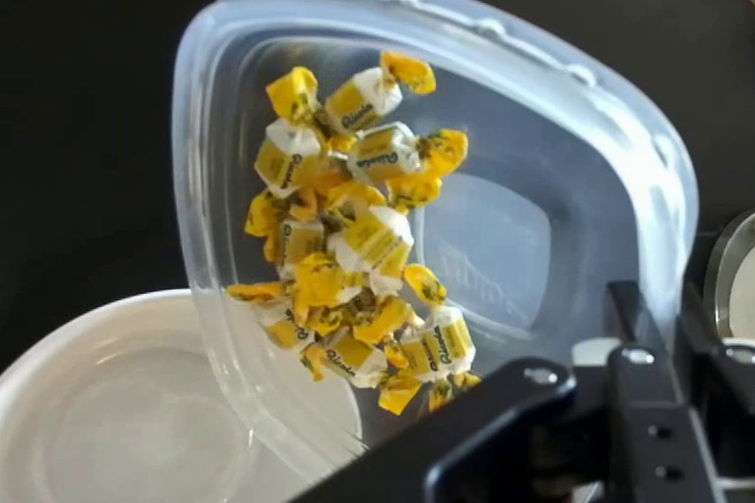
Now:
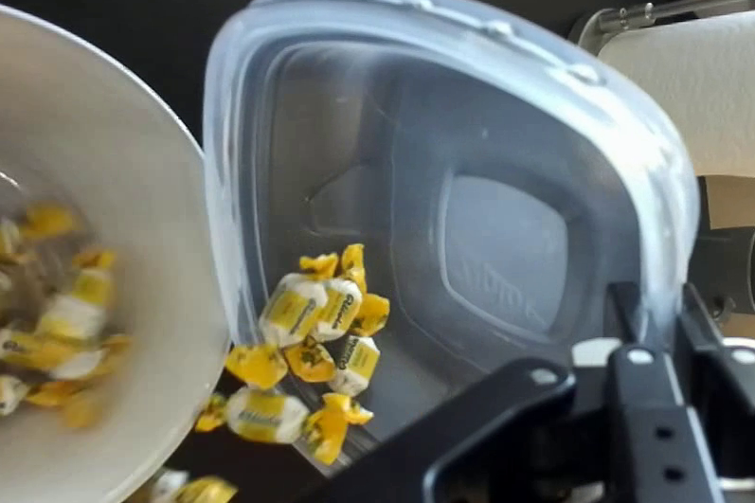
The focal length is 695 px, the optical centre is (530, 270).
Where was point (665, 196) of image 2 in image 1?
moved
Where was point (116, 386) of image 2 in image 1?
out of view
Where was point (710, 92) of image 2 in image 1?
out of view
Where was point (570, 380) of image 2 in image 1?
on the gripper
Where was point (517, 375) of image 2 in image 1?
on the gripper
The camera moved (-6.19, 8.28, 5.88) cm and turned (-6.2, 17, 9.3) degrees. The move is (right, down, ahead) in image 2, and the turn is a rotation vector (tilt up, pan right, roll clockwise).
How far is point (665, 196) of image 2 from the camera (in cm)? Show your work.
Same point in image 1: it moved, so can't triangulate
Estimated depth ≈ 16.4 cm
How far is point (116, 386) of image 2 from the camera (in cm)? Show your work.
Same point in image 1: out of view, so can't triangulate
Estimated depth ≈ 26.8 cm
